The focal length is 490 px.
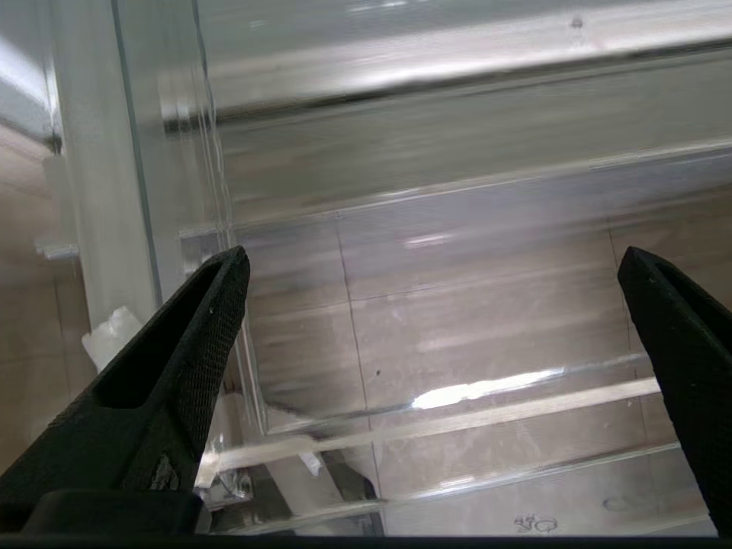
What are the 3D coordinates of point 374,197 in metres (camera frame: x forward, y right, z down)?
(0.312, 0.006, -0.048)

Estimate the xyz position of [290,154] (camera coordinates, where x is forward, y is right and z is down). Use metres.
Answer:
(0.314, -0.047, -0.076)

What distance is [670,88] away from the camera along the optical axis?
0.31 metres

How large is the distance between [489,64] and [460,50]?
26mm

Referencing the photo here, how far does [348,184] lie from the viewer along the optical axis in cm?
31.3

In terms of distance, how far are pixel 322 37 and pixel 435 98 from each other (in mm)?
85

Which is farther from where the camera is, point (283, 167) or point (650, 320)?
point (283, 167)

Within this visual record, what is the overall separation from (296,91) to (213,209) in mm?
89

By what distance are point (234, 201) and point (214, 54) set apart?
8.7 cm

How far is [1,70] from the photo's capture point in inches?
9.44

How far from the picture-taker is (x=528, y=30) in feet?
0.91

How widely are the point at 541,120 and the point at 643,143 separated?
0.224 ft

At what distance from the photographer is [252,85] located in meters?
0.29

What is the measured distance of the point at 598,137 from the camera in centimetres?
31.0

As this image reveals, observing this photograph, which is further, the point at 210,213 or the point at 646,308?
the point at 210,213

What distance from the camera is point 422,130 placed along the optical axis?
0.31 metres

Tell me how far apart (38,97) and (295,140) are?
0.14 m

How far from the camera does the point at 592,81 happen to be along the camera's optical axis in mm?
313

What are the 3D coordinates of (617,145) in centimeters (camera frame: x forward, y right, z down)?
(30.9, 16.3, -8.4)

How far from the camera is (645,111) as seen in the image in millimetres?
310

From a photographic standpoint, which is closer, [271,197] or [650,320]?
[650,320]
